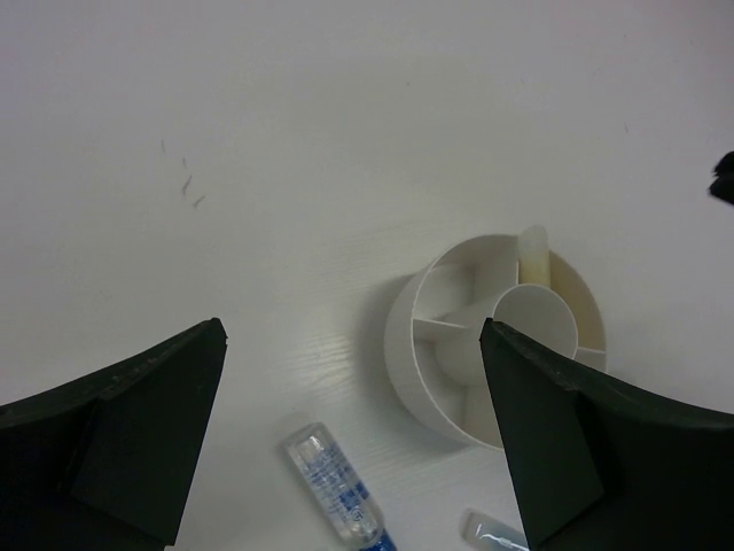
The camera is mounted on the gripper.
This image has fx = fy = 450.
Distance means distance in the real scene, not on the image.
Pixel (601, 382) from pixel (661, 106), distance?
~57.3 centimetres

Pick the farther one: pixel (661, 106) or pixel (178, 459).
Pixel (661, 106)

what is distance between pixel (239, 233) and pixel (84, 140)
~14.4 centimetres

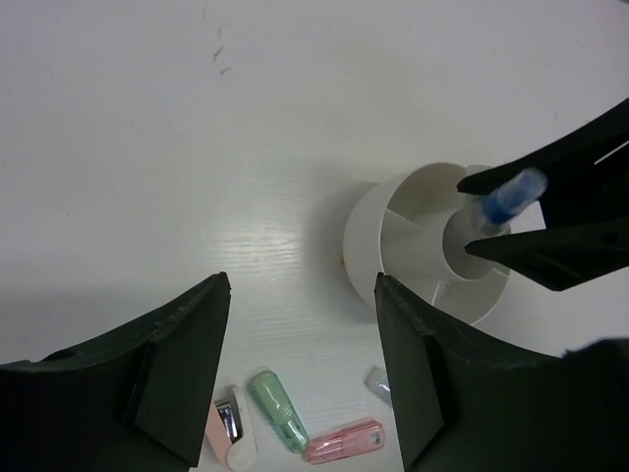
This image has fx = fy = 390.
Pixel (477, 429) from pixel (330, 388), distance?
~34.7 centimetres

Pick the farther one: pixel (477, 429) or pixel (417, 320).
Pixel (417, 320)

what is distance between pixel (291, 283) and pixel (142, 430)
~30.0 centimetres

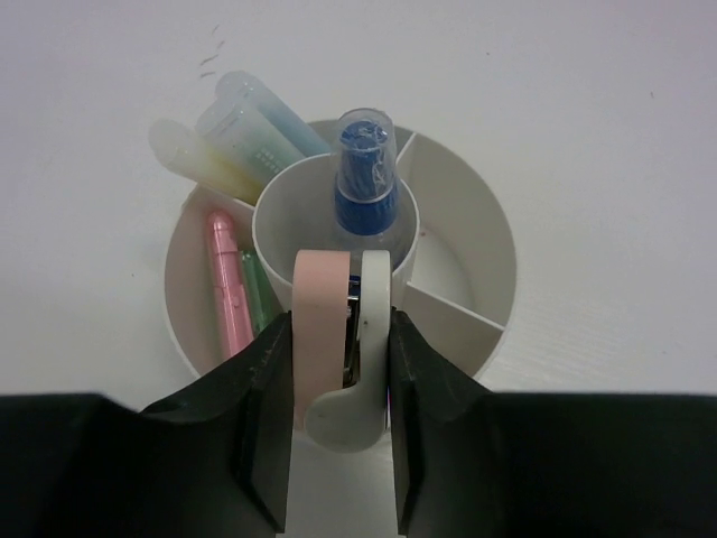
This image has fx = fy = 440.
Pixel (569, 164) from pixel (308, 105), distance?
~20.4 centimetres

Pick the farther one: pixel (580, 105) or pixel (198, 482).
Pixel (580, 105)

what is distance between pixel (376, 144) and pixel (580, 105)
~29.2 centimetres

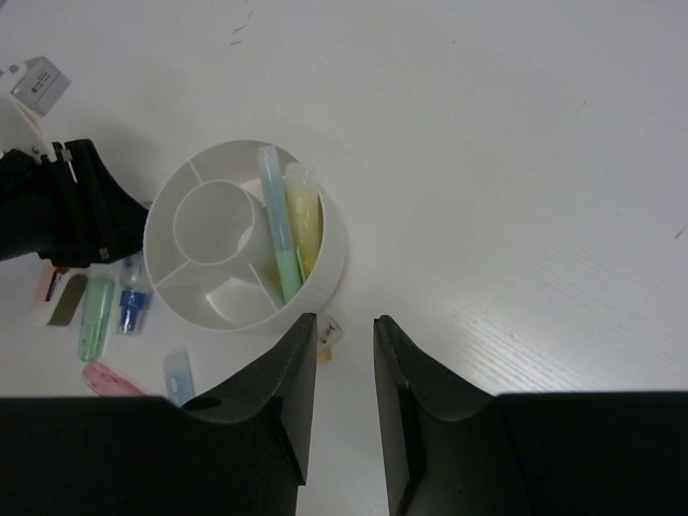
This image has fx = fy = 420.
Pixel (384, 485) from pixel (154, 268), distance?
~25.3 centimetres

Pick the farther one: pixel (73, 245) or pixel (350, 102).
Pixel (350, 102)

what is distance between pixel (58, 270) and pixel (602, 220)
~52.3 centimetres

